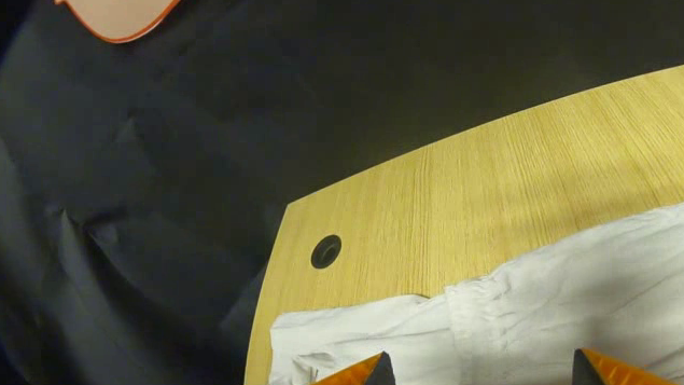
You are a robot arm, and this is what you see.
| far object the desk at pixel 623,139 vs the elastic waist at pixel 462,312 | The desk. |
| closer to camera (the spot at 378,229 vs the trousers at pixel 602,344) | The trousers at pixel 602,344. |
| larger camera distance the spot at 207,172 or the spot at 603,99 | The spot at 207,172. |
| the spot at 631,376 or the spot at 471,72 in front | The spot at 631,376. |
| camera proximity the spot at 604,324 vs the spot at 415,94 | The spot at 604,324. |
